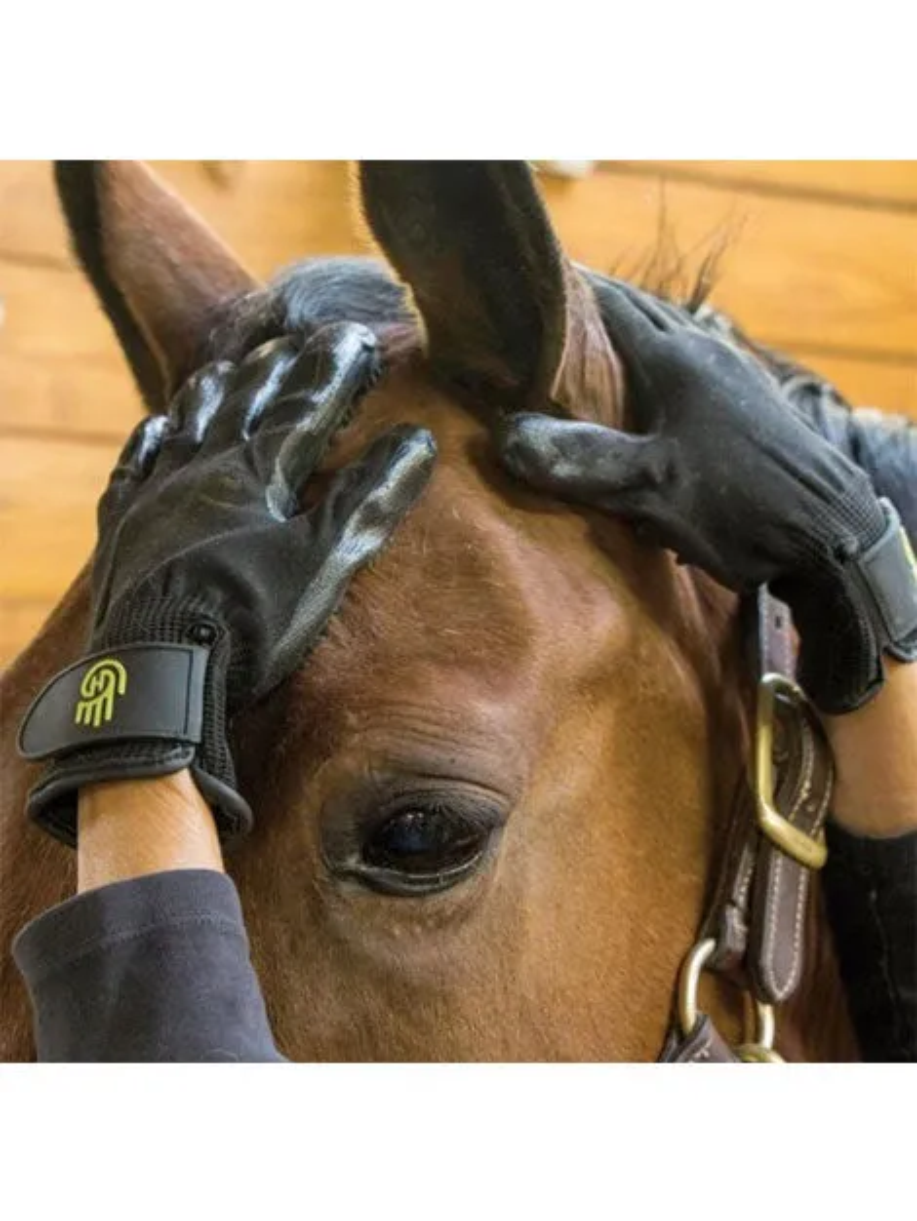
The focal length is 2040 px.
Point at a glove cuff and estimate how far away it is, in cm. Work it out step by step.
Pixel: (137, 718)
Opposite edges: (28, 800), (227, 660)
Apparent span = √((227 - 28)² + (800 - 660)²) = 243 px
True span ≈ 9.1 cm
Depth = focal length × true span / apparent span = 2040 × 9.1 / 243 = 76.4 cm
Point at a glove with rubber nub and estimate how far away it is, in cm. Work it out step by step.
Pixel: (219, 570)
Opposite edges: (63, 839), (359, 328)
Apparent span = √((359 - 63)² + (839 - 328)²) = 591 px
True span ≈ 22.7 cm
Depth = focal length × true span / apparent span = 2040 × 22.7 / 591 = 78.4 cm
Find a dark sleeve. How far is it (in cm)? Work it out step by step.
Pixel: (147, 974)
Opposite edges: (18, 966), (256, 980)
Apparent span = √((256 - 18)² + (980 - 966)²) = 238 px
True span ≈ 8.7 cm
Depth = focal length × true span / apparent span = 2040 × 8.7 / 238 = 74.6 cm
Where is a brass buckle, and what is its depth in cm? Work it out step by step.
Pixel: (767, 785)
Opposite edges: (765, 675), (793, 859)
Apparent span = √((793 - 765)² + (859 - 675)²) = 186 px
True span ≈ 7.6 cm
Depth = focal length × true span / apparent span = 2040 × 7.6 / 186 = 83.4 cm
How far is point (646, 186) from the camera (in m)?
0.978
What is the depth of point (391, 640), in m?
0.793
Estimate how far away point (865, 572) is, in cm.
81.8
